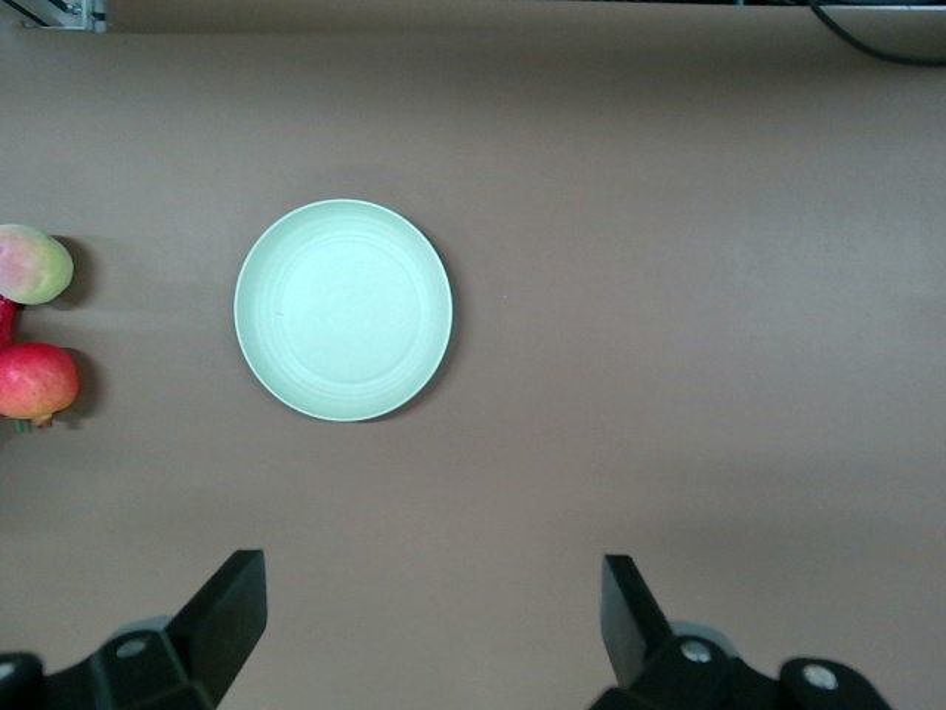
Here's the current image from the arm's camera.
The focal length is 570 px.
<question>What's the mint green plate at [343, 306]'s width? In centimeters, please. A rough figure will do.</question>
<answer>The mint green plate at [343, 306]: about 23 cm.</answer>
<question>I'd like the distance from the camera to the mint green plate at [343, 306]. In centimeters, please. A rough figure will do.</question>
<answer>Close to 61 cm.</answer>
